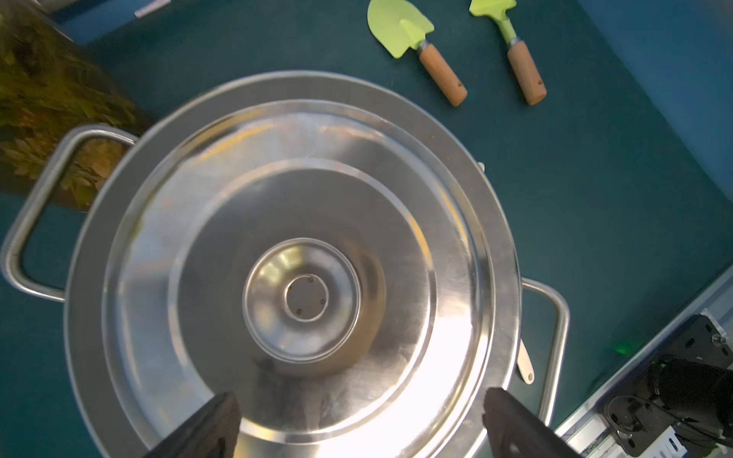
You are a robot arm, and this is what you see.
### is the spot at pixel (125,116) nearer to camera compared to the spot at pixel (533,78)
Yep

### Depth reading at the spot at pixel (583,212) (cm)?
36.0 centimetres

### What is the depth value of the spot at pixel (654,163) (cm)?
37.9 centimetres

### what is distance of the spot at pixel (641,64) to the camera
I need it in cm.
39.3 centimetres

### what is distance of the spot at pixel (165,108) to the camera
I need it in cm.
32.2 centimetres

